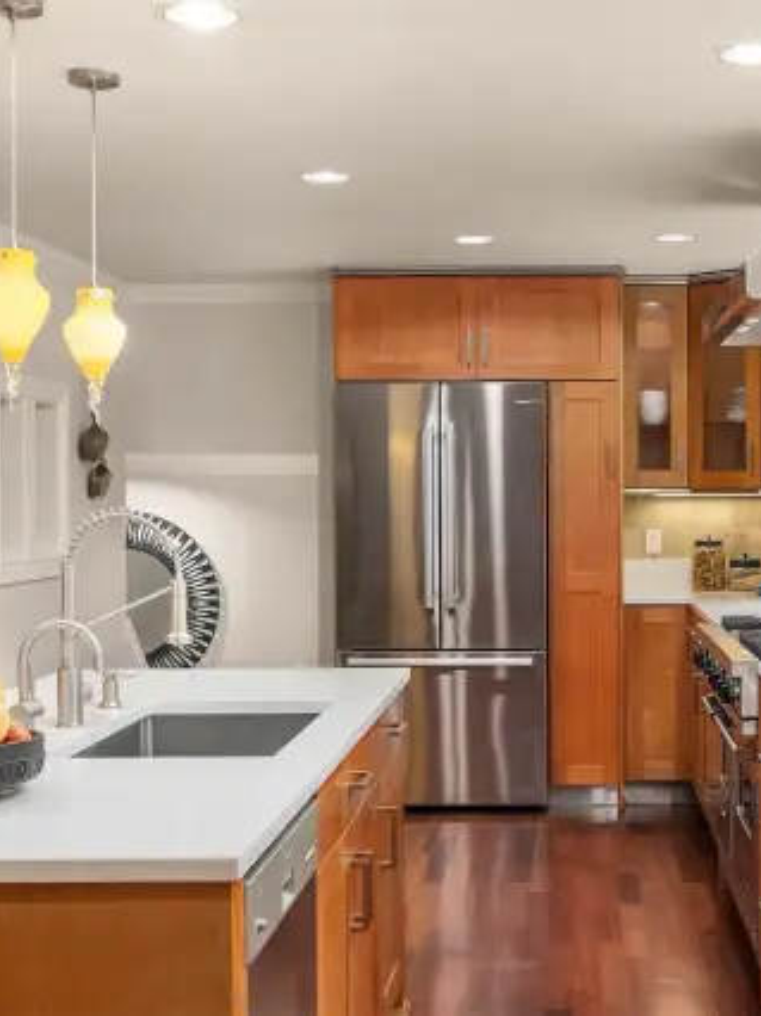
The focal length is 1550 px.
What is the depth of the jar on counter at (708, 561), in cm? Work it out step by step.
Edge pixels: (710, 537), (710, 591)
Actual span ≈ 25.8 cm
Apparent span = 591 - 537 = 54 px
Distance from the camera = focal length · actual span / apparent span = 1550 · 25.8 / 54 = 740.6 cm
